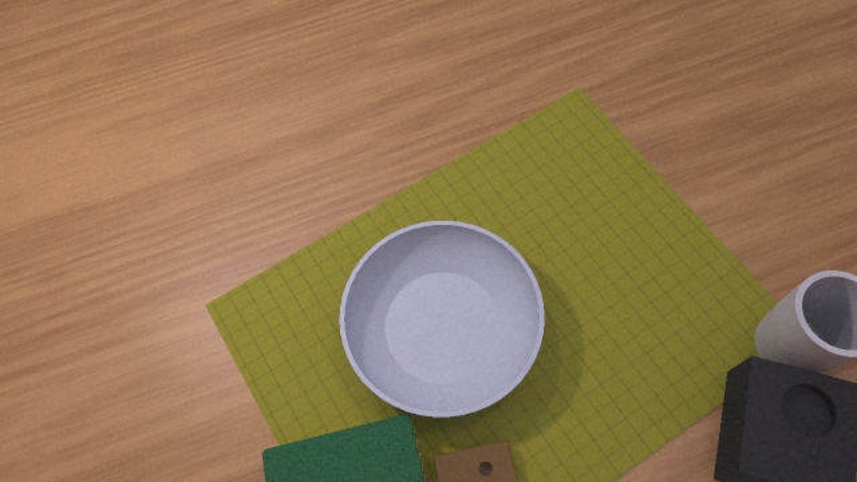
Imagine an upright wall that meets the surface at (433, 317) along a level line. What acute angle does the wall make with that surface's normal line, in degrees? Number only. 0
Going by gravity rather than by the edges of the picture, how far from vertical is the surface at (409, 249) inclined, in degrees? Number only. 39
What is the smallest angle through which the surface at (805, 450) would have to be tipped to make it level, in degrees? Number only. 0
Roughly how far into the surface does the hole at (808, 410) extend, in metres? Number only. 0.009
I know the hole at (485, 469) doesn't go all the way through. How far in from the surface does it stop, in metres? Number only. 0.008
